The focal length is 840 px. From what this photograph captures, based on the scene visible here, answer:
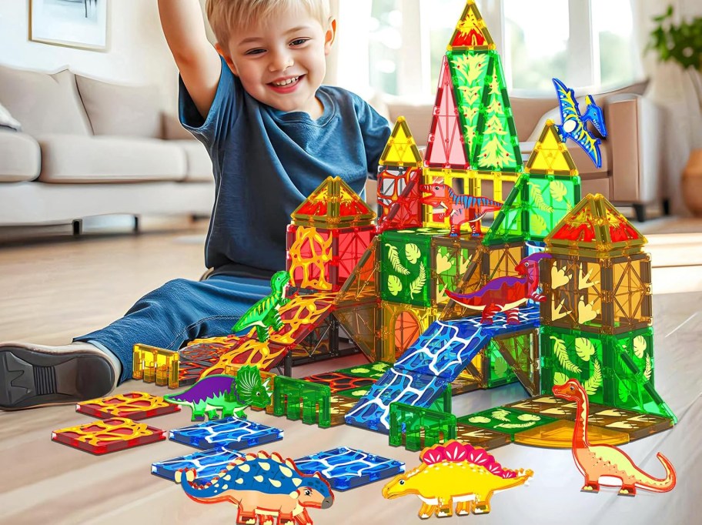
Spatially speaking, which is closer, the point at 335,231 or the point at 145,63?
the point at 335,231

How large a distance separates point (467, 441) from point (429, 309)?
0.97 ft

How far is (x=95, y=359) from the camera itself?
1.01 metres

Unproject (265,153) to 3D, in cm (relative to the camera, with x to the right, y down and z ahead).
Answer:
(-14, -18, 140)

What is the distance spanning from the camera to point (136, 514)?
66 centimetres

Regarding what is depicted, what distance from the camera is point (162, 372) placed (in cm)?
108

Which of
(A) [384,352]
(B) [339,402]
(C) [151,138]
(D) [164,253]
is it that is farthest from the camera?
(C) [151,138]

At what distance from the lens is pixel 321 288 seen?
3.92 feet

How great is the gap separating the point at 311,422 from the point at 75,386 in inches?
11.9

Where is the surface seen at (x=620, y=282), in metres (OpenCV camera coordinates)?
(0.28, 0.02, 0.87)

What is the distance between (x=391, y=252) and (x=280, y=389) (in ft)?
0.90

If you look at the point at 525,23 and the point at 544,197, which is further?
the point at 525,23

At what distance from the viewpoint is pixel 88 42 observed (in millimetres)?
4164

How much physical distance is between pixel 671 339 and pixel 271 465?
88 centimetres

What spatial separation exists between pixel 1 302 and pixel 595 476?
144 cm

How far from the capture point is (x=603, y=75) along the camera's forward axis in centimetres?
455

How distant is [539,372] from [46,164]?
2517 mm

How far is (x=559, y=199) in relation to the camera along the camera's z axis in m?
0.99

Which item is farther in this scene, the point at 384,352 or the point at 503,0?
the point at 503,0

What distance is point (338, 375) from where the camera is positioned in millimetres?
1076

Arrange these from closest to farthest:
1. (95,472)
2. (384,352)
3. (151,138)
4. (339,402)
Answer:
1. (95,472)
2. (339,402)
3. (384,352)
4. (151,138)

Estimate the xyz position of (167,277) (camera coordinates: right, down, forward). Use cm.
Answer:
(-47, 4, 214)

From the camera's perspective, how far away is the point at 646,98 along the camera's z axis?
3.92 metres
